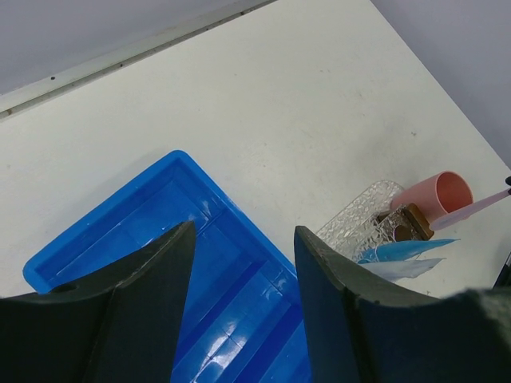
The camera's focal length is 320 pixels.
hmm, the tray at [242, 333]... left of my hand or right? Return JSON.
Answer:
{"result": "left"}
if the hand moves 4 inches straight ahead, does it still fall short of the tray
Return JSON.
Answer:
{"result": false}
